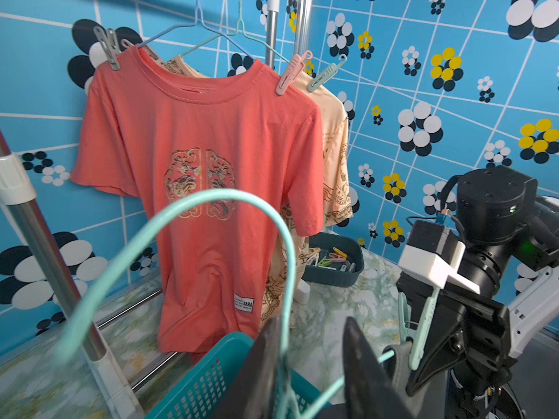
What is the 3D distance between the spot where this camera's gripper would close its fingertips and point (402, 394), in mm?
38

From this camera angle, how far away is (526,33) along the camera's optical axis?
1.484 ft

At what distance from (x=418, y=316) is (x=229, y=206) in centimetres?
35.6

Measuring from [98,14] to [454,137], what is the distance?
2.797 feet

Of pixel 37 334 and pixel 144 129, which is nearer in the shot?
pixel 144 129

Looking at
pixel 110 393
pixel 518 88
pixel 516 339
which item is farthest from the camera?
pixel 518 88

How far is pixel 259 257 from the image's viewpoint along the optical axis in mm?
490

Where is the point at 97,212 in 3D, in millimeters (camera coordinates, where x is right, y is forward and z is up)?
(-400, 573, -4)

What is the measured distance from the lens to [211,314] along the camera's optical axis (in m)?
0.551

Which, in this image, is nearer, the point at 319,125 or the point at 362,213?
the point at 319,125

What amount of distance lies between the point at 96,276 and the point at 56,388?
21.1 centimetres

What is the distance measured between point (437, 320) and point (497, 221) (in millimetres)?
111

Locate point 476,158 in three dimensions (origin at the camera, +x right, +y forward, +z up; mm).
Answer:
(553, 594, 133)

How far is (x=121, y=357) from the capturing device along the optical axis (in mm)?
522

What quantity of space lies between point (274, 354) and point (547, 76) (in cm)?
78.8

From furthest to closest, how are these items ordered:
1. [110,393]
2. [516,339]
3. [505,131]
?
[505,131] > [110,393] > [516,339]

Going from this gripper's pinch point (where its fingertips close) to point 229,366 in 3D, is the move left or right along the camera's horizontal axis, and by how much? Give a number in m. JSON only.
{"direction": "left", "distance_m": 0.028}

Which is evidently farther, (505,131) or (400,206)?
(400,206)

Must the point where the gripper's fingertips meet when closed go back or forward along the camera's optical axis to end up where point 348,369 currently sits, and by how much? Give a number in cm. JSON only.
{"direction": "back", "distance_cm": 2.1}

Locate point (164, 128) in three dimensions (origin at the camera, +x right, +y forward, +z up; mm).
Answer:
(-199, 430, 135)

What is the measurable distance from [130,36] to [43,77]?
0.163 m

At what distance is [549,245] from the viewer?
22.6 centimetres

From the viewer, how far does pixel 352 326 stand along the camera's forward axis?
0.087 meters

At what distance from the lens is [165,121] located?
1.398ft

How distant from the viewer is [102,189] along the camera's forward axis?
0.523 meters

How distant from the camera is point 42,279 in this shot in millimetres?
549

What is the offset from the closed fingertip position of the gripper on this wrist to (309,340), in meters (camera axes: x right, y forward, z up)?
(0.064, 0.473, -0.247)
